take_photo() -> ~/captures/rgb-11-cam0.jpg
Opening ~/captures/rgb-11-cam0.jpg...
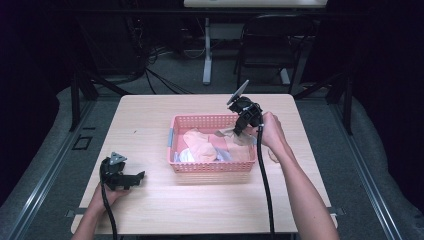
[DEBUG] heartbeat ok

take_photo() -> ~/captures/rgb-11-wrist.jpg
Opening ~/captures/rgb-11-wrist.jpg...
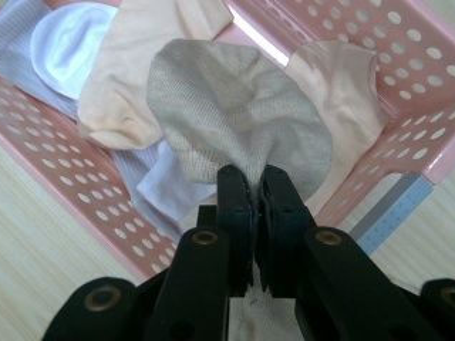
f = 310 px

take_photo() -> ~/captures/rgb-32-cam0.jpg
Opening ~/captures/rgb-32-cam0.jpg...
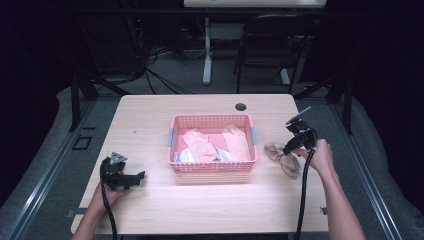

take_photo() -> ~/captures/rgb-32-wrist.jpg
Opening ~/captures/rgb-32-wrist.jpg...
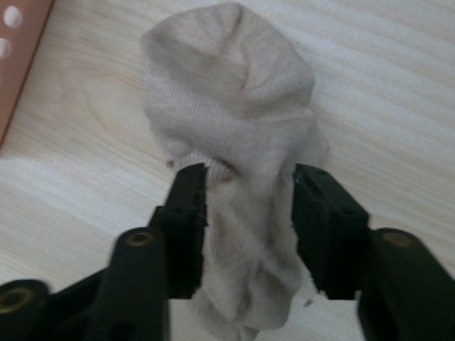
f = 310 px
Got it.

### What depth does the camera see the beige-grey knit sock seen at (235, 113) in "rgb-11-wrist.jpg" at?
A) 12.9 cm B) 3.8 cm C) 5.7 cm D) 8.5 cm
A

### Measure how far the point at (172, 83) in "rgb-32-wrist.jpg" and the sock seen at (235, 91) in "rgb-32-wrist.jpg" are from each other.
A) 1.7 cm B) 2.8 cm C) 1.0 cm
B

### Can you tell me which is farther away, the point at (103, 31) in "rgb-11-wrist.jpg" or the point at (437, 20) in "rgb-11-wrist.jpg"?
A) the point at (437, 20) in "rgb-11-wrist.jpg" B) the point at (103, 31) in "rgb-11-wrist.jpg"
B

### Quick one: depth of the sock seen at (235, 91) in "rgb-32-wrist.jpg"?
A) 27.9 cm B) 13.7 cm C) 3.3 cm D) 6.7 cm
B

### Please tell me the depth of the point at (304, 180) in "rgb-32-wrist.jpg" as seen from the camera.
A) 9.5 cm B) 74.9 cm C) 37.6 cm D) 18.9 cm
A

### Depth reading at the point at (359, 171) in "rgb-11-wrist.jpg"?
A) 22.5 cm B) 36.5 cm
A

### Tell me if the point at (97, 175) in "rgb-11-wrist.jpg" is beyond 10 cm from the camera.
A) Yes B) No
A

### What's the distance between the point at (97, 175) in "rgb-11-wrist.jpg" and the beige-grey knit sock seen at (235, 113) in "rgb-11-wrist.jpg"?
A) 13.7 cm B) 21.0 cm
A

